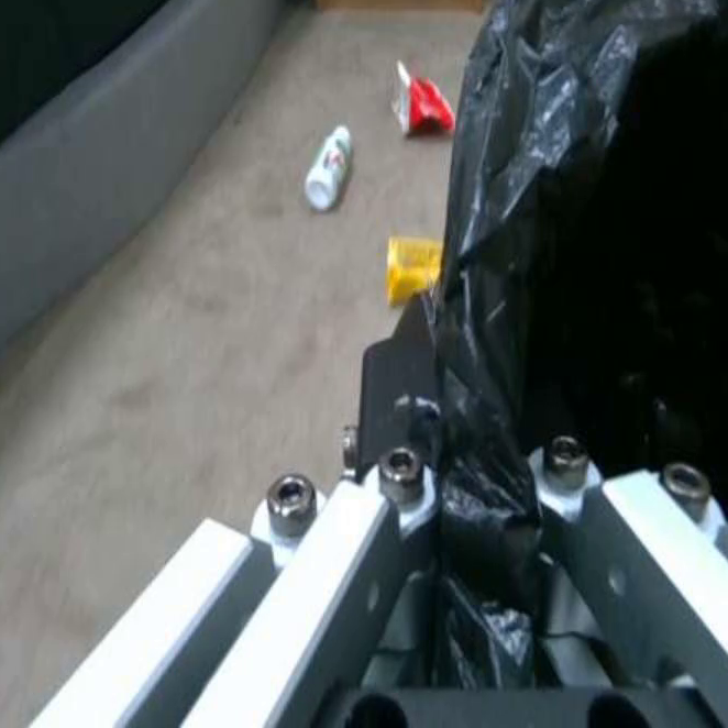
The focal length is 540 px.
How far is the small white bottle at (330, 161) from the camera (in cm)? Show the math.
True size ≈ 13.5 cm
Edge pixels: (314, 209), (344, 125)
Size in the image = sqrt((344 - 314)^2 + (209 - 125)^2) = 89 px
Depth = focal length * true size / size in the image = 540 * 13.5 / 89 = 81.9 cm
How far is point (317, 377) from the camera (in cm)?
60.9
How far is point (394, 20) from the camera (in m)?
1.198
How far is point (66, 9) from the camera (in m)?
0.643
